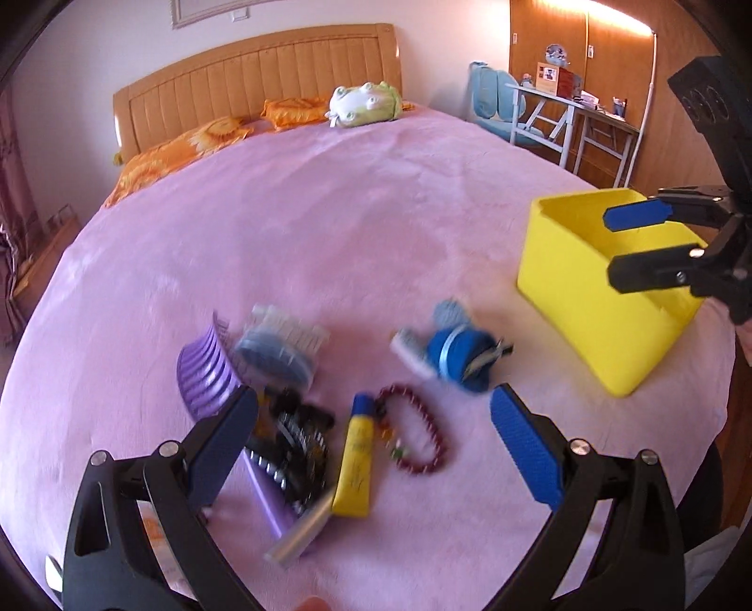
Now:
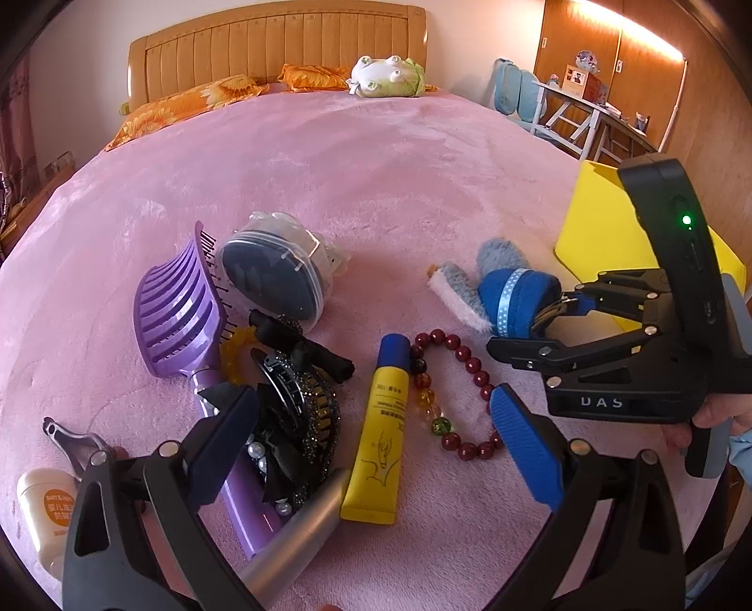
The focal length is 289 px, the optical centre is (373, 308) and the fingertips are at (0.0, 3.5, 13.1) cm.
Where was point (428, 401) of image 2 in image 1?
[387, 435]
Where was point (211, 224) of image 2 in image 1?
[222, 304]
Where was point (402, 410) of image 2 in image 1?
[368, 443]
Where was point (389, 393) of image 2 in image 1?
[359, 433]
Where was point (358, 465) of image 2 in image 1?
[341, 480]
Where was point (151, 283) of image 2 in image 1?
[186, 363]
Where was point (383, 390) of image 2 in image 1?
[354, 431]
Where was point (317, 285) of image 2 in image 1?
[306, 366]
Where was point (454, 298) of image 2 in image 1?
[408, 357]
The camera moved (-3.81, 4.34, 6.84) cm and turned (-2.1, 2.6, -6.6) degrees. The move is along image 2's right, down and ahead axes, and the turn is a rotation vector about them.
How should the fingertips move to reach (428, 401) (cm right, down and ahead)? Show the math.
Match in image 1: (387, 435)
Lens distortion: small
With the camera's turn undone = (387, 435) rotated by (2.1, -2.6, 6.6) degrees = (360, 423)
Shift in x = 360 - 428 = -68 px
Pixels from centre = 360 - 373 = -13 px
Depth = (focal length * move right - pixels from centre * move ahead) / shift = (289 * (-3.81) - (-13) * 6.84) / (-68) = (-1101.09 - (-88.92)) / (-68) = -1012.17 / (-68) = 14.9 cm
Right of the camera ≈ 3.0 cm
Down from the camera ≈ 5.0 cm
Offset = (right, down, depth) - fingertips = (3.0, 5.0, 14.9) - (0.0, 3.5, 13.1) = (3.0, 1.5, 1.8) cm
Is that point where the fingertips would close? no
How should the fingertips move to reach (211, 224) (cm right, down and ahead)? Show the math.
Match in image 1: (222, 304)
Lens distortion: too large to triangulate
Depth by eye ≈ 25.7 cm
Right of the camera ≈ -16.8 cm
Down from the camera ≈ -8.7 cm
Offset = (right, down, depth) - fingertips = (-16.8, -8.7, 25.7) - (0.0, 3.5, 13.1) = (-16.8, -12.2, 12.6) cm
Is that point where the fingertips would close? no
